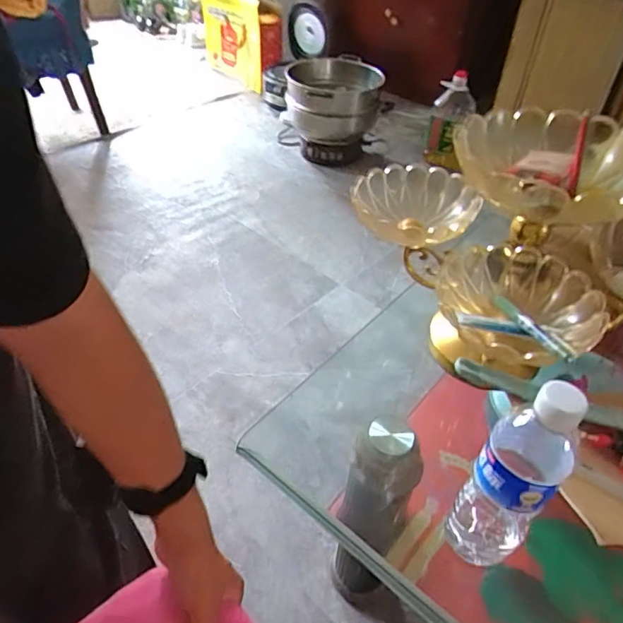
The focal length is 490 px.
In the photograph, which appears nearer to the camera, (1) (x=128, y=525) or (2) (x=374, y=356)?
(1) (x=128, y=525)

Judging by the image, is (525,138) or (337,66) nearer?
(525,138)

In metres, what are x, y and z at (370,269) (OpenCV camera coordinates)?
(0.168, -0.120, 1.395)

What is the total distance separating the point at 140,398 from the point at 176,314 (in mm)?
979

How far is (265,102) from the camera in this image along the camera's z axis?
6.797 ft

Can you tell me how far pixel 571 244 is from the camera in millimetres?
629

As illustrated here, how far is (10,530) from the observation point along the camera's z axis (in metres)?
0.412

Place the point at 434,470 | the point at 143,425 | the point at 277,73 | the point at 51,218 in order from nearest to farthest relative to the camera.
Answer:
the point at 51,218 < the point at 143,425 < the point at 434,470 < the point at 277,73

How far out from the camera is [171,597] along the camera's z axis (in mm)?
429

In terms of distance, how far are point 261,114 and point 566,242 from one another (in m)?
1.694

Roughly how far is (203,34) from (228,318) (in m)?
1.686

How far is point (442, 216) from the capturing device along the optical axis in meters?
0.606

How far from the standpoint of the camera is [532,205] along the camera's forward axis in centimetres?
47.9

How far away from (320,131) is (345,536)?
1.481 meters

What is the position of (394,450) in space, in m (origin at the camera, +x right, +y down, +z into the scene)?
(0.094, 0.157, 0.554)

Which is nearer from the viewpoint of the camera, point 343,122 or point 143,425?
point 143,425

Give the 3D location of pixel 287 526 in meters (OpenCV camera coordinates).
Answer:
(-0.045, 0.396, 0.902)

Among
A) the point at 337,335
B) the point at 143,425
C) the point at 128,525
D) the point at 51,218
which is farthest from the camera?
the point at 337,335

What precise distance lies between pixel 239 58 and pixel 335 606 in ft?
6.893

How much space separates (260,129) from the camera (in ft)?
6.466

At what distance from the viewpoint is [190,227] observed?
60.77 inches

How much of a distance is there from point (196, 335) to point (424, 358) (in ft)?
1.860

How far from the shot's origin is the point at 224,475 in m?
0.970
